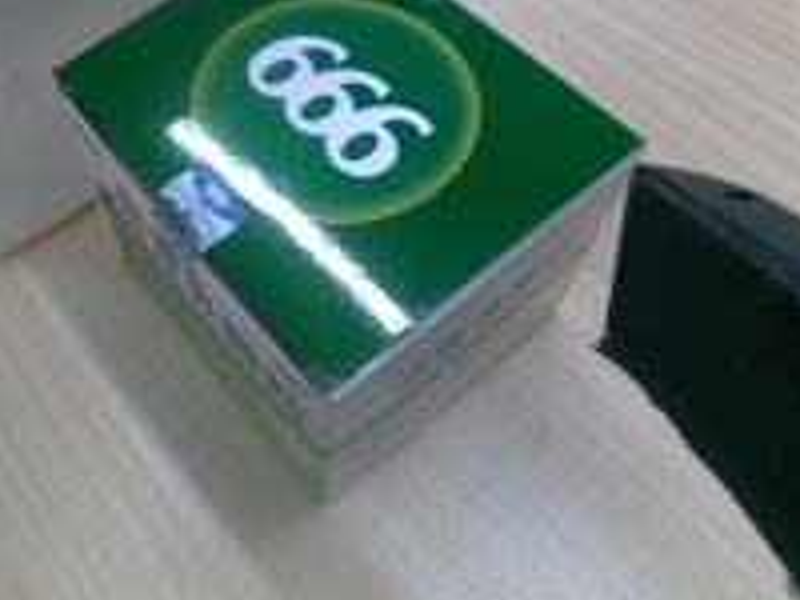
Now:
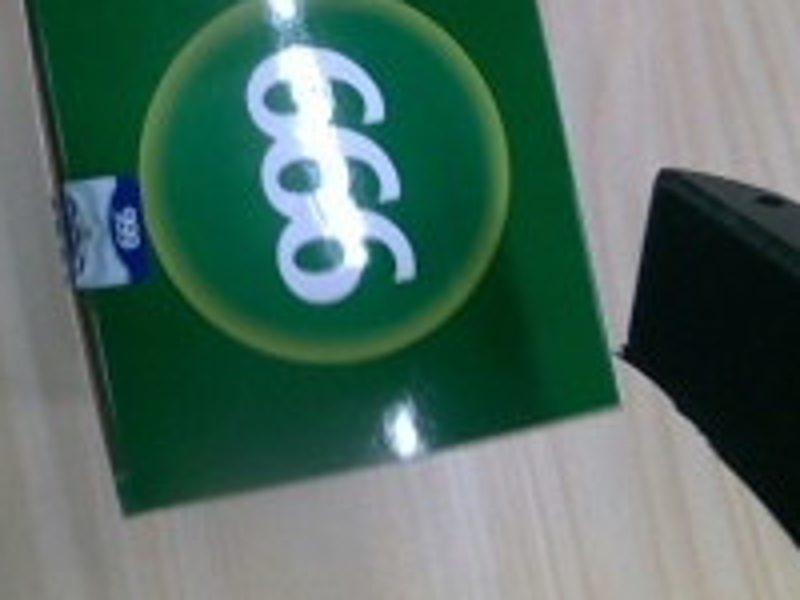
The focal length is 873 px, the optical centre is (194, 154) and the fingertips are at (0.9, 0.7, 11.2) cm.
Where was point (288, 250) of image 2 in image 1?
[336, 152]
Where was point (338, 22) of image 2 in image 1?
[292, 20]
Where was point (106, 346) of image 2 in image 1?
[240, 276]
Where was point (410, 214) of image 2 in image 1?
[404, 96]
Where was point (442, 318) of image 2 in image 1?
[468, 152]
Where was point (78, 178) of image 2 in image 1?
[165, 183]
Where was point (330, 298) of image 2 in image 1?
[383, 166]
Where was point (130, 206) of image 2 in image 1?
[210, 180]
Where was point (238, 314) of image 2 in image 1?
[322, 206]
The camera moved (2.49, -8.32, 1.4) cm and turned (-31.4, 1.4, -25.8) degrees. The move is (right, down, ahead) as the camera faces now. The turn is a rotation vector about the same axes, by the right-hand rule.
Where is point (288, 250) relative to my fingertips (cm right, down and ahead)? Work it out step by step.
In image 1: (336, 152)
Lens distortion: small
Without the rotation = (336, 152) rotated by (31.4, -1.4, 25.8) degrees = (436, -288)
Shift in y = -288 - 250 = -538 px
Pixels from centre = -288 - 154 = -442 px
Depth = (focal length · move down - pixels from centre · move ahead) / shift = (873 · (-8.32) - (-442) · 1.4) / (-538) = (-7263.36 - (-618.8)) / (-538) = -6644.56 / (-538) = 12.4 cm
Right of the camera = (x - centre x) · depth / focal length = (288 - 194) · 12.4 / 873 = 1.3 cm
Down from the camera = (y - centre y) · depth / focal length = (250 - 154) · 12.4 / 873 = 1.4 cm
Offset = (right, down, depth) - fingertips = (1.3, 1.4, 12.4) - (0.9, 0.7, 11.2) = (0.4, 0.7, 1.2) cm
Between the fingers? maybe
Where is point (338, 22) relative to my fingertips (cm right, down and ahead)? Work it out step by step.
In image 1: (292, 20)
Lens distortion: small
Without the rotation = (292, 20) rotated by (31.4, -1.4, 25.8) degrees = (481, -482)
Shift in y = -482 - 22 = -504 px
Pixels from centre = -482 - 154 = -636 px
Depth = (focal length · move down - pixels from centre · move ahead) / shift = (873 · (-8.32) - (-636) · 1.4) / (-504) = (-7263.36 - (-890.4)) / (-504) = -6372.96 / (-504) = 12.6 cm
Right of the camera = (x - centre x) · depth / focal length = (338 - 194) · 12.6 / 873 = 2.1 cm
Down from the camera = (y - centre y) · depth / focal length = (22 - 154) · 12.6 / 873 = -1.9 cm
Offset = (right, down, depth) - fingertips = (2.1, -1.9, 12.6) - (0.9, 0.7, 11.2) = (1.2, -2.6, 1.4) cm
Between the fingers? no
